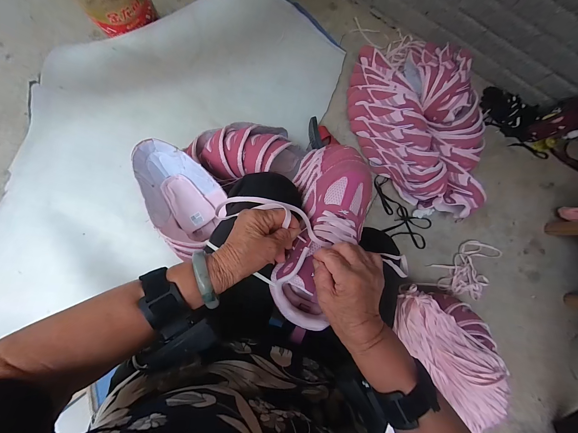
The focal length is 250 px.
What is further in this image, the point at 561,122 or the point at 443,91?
the point at 561,122

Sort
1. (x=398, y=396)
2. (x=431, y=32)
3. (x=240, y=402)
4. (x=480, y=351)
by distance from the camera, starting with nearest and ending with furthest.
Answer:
(x=240, y=402) → (x=398, y=396) → (x=480, y=351) → (x=431, y=32)

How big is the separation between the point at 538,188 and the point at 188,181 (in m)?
1.12

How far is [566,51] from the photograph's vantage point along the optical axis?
26.26 inches

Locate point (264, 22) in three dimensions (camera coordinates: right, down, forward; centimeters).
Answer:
(-7.0, -56.2, 71.0)

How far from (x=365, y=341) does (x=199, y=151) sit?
1.834 ft

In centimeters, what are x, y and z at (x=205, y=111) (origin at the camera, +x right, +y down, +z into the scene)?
(-27.2, -34.5, 80.3)

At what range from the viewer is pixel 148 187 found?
0.49 meters

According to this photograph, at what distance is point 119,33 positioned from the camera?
64.0cm

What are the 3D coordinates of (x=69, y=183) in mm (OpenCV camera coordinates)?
(-654, -97, 732)

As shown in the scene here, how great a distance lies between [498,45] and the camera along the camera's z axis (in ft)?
2.46

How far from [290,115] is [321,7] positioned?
1.304 ft

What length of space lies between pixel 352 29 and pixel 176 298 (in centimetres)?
101.3

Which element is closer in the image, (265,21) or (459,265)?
(265,21)

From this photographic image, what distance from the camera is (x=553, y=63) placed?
2.319ft

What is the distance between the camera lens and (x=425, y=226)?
83.4 cm

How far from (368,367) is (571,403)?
1129 mm

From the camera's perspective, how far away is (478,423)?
588mm

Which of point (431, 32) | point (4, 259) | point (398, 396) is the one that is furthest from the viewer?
point (431, 32)

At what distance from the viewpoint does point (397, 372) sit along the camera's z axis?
0.25 metres

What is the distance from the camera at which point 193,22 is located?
2.167 feet

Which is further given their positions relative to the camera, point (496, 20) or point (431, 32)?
point (431, 32)

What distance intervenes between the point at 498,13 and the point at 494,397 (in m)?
1.00
